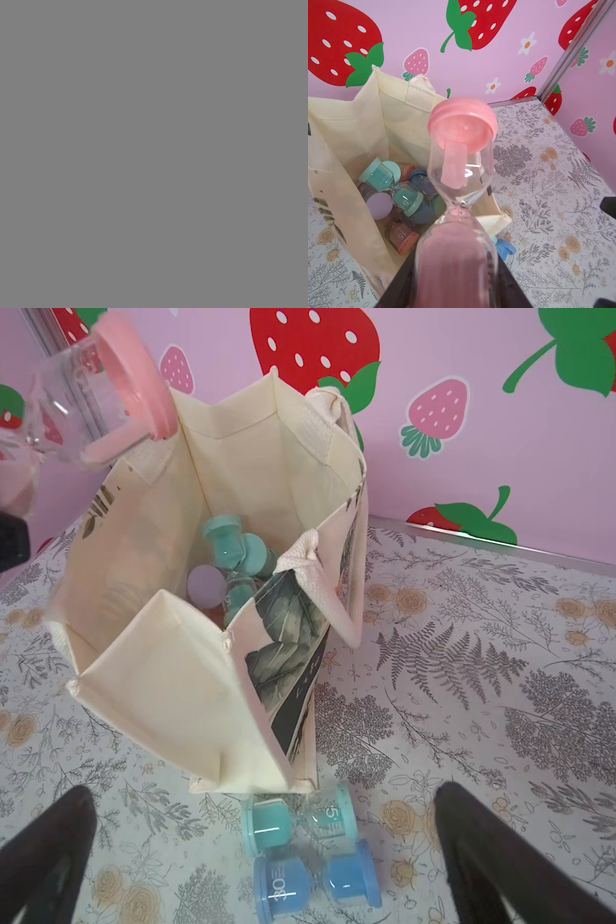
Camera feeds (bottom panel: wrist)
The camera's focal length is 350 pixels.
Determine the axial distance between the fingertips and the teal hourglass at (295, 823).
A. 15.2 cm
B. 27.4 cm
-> A. 15.2 cm
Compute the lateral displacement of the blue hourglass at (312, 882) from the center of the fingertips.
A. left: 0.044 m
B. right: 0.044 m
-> B. right: 0.044 m
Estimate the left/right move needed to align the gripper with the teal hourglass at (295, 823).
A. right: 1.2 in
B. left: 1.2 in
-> A. right: 1.2 in
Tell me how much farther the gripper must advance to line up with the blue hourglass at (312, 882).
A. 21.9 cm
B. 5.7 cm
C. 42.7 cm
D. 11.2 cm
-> D. 11.2 cm
